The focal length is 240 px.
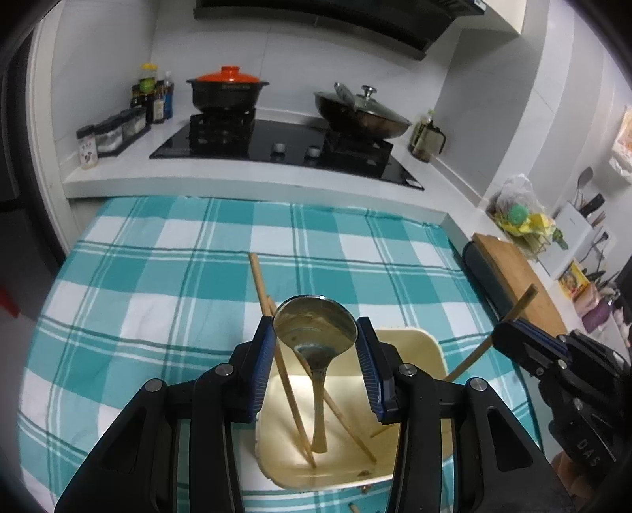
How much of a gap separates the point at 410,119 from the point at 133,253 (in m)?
1.139

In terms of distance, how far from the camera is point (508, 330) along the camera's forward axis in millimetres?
94

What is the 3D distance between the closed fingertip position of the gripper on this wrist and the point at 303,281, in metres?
0.247

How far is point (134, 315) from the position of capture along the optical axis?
26.2 cm

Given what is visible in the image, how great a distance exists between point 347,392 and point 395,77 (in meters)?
1.103

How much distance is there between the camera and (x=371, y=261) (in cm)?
45.0

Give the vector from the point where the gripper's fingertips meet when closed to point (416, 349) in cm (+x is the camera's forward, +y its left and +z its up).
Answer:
(8.0, -10.0, -5.1)

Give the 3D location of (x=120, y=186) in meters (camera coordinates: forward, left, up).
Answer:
(0.397, 0.431, 0.166)

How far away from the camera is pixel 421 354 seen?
207 millimetres

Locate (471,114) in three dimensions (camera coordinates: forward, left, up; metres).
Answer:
(0.663, -0.604, 0.563)

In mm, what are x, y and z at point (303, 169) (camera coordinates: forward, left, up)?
(547, 25, 217)

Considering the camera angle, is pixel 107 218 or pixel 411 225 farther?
pixel 411 225

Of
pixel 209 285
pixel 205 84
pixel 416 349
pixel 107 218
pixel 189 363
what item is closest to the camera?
pixel 416 349

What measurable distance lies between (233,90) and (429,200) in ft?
1.995

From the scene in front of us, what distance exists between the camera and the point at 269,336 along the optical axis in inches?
4.27

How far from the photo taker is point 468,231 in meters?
0.536

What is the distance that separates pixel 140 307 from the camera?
274mm

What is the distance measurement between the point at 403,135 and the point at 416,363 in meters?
1.075

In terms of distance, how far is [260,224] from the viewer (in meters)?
0.450

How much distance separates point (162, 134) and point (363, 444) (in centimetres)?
88.1

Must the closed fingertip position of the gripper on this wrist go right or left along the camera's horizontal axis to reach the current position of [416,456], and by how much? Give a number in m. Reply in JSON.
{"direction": "right", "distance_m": 0.025}

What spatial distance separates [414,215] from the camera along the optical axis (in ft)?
1.898

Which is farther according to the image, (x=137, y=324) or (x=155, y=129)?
(x=155, y=129)

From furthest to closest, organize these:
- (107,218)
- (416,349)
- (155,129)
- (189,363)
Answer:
(155,129) → (107,218) → (189,363) → (416,349)

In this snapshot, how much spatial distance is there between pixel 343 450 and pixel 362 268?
0.983 feet

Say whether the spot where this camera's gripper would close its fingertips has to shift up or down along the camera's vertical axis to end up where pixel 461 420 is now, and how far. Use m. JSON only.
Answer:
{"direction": "down", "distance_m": 0.018}
